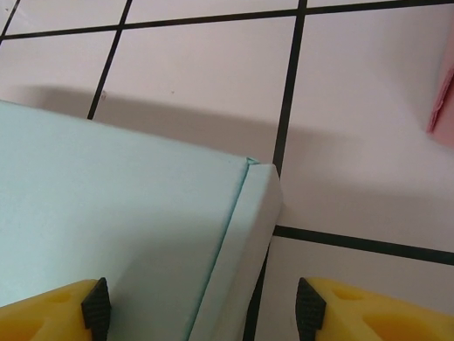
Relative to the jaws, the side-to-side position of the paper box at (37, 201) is 5.6 centimeters left.
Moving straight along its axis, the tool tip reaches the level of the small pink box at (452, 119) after 2.9 centimeters.
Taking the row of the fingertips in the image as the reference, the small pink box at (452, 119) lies above it.
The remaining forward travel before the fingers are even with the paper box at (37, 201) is 3.3 centimeters.
